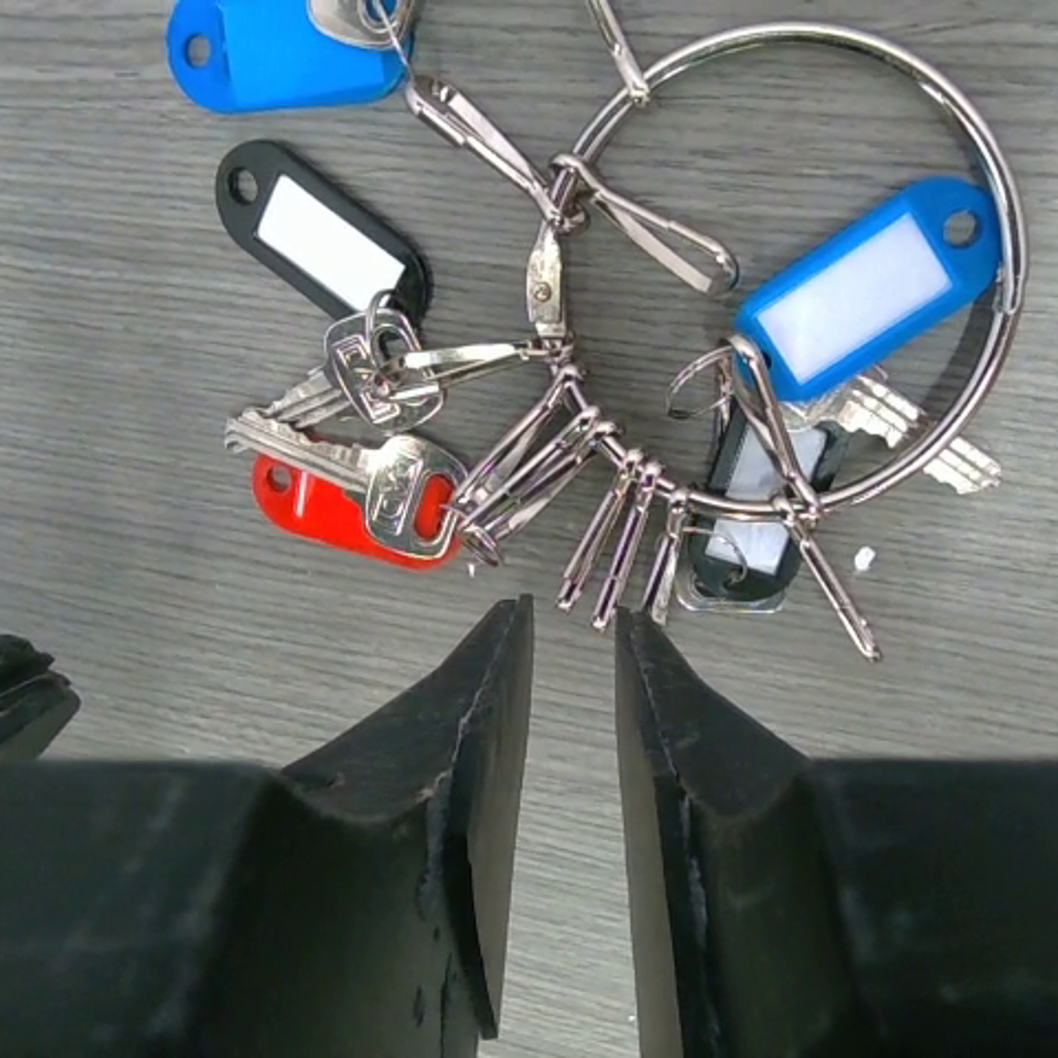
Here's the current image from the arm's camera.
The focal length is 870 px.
### Measure the width of the blue tag located at (x=898, y=274) from the image. Tell me briefly.
22 millimeters, roughly.

### Using depth, how far is the blue tag located at (x=898, y=274) from the red-tagged key located at (x=305, y=505)? Tell me briefly.
approx 126 millimeters

### Please estimate the real-world length of the blue tag located at (x=898, y=274), taking its longest visible dimension. Tell me briefly.
Roughly 44 millimeters.

